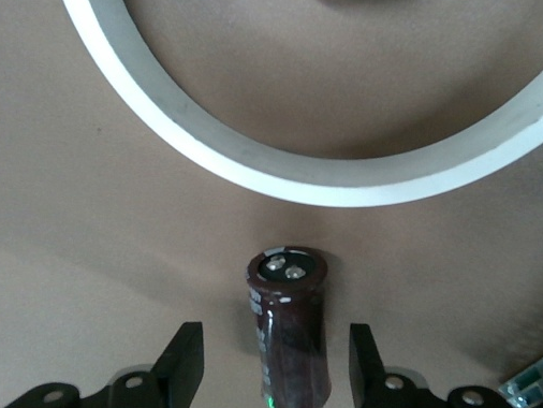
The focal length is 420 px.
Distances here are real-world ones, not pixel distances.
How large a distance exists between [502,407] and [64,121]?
6.50 inches

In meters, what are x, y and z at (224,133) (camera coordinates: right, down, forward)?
(-0.015, -0.024, 0.141)

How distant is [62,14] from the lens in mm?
140

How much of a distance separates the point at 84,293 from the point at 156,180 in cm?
6.9

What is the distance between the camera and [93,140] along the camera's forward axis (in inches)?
6.18

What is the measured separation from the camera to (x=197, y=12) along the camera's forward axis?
0.132 meters

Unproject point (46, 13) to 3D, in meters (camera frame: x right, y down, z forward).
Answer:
(-0.074, -0.063, 0.141)

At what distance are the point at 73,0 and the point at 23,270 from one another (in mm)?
125

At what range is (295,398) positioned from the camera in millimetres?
155

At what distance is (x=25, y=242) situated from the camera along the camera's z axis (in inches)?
7.17

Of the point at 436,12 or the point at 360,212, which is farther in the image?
the point at 360,212

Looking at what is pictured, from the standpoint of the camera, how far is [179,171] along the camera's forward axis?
15.7 cm

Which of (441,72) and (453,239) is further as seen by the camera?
(453,239)

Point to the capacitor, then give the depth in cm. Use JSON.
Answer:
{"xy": [289, 331], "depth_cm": 14.4}

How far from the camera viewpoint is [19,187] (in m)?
0.171

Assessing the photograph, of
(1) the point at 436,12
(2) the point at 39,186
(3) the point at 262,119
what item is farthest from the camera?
(2) the point at 39,186

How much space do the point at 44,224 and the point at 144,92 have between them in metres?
0.089

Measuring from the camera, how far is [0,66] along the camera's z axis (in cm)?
15.1
